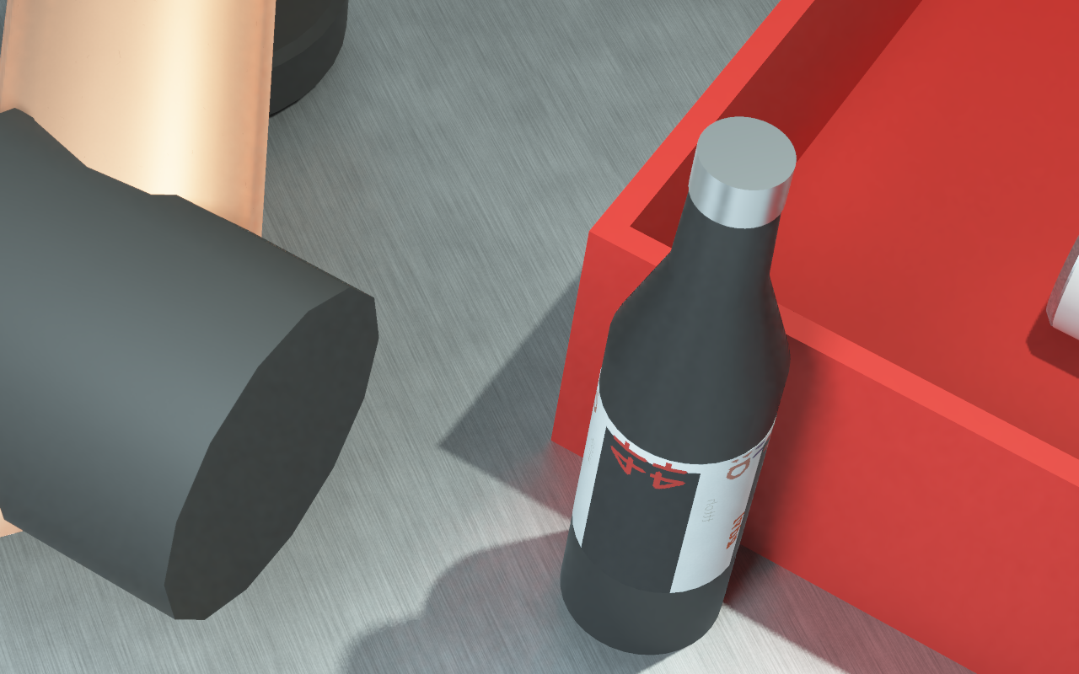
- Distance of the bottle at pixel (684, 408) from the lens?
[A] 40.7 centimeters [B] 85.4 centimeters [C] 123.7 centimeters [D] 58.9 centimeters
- [B] 85.4 centimeters
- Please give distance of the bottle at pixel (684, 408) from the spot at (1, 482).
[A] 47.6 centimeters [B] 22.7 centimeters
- [B] 22.7 centimeters
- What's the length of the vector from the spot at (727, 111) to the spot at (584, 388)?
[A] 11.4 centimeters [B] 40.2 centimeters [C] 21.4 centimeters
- [A] 11.4 centimeters
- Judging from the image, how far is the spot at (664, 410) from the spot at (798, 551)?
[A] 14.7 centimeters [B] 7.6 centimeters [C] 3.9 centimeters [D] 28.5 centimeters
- [A] 14.7 centimeters
